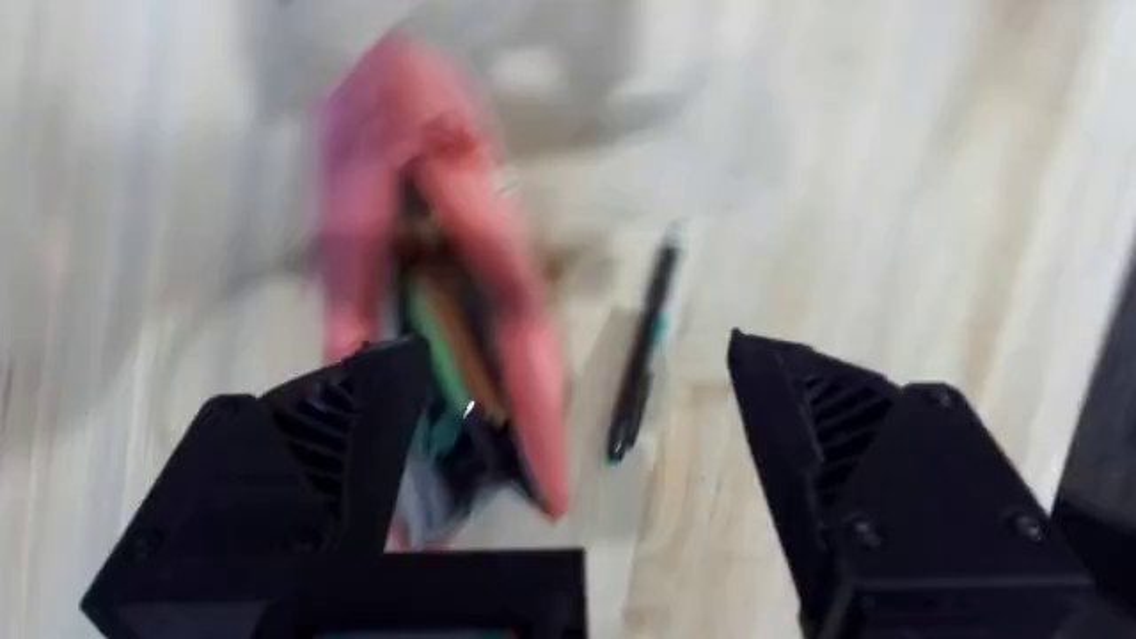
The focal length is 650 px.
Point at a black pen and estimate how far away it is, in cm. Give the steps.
Pixel: (636, 373)
Opposite edges: (616, 462), (673, 233)
Size in the image = sqrt((673 - 616)^2 + (462 - 233)^2) = 236 px
True size ≈ 13.8 cm
Distance = focal length * true size / size in the image = 650 * 13.8 / 236 = 38.0 cm
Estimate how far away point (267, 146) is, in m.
0.321
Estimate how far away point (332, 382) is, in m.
0.178
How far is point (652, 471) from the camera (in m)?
0.396
